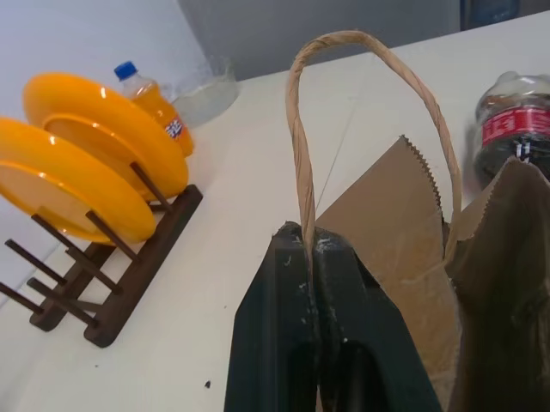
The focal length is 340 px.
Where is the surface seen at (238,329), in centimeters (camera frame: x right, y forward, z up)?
(-0.7, 6.3, -2.2)

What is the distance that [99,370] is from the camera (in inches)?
12.20

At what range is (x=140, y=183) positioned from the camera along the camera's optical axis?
0.38 m

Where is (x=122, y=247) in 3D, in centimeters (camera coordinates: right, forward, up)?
(-15.4, 34.3, -3.9)

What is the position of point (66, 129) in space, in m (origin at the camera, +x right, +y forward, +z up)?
(-0.207, 0.333, 0.081)

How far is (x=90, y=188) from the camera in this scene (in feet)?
0.94

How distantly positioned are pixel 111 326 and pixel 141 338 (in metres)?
0.03

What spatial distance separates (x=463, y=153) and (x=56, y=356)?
445 millimetres

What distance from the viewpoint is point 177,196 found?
421mm

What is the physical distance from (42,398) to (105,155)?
0.24m

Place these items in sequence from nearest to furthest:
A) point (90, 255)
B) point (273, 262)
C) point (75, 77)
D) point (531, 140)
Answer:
point (273, 262), point (531, 140), point (75, 77), point (90, 255)

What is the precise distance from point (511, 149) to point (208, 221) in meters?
0.30

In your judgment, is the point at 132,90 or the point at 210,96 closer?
the point at 132,90

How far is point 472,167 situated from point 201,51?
0.63 m

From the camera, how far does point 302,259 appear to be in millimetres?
73

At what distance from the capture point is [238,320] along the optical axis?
6.5cm

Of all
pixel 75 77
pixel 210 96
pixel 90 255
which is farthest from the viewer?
pixel 210 96

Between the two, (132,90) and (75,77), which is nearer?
(75,77)

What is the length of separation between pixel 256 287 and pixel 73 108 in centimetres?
33.0

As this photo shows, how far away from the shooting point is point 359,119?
42.2 centimetres

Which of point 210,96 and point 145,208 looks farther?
point 210,96

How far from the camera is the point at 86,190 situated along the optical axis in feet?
0.94

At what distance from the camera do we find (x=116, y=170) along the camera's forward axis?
36.5 centimetres
